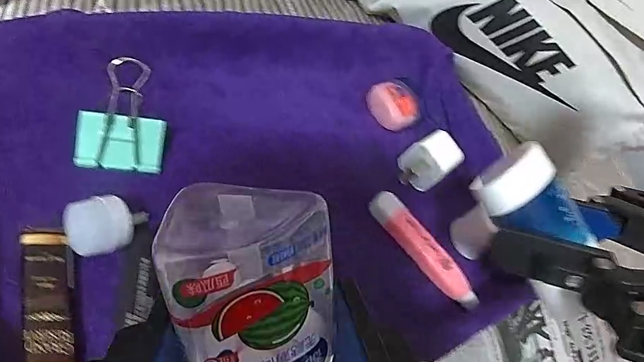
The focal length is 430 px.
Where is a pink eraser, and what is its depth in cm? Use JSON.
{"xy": [393, 104], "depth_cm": 27.0}
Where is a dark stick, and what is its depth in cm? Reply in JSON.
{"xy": [46, 305], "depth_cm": 15.1}
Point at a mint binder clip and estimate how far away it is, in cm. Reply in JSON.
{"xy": [122, 139], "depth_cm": 19.6}
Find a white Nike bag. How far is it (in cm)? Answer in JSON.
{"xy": [534, 16], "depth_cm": 27.4}
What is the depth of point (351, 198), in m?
0.241
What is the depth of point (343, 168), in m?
0.250
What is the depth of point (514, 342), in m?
0.232
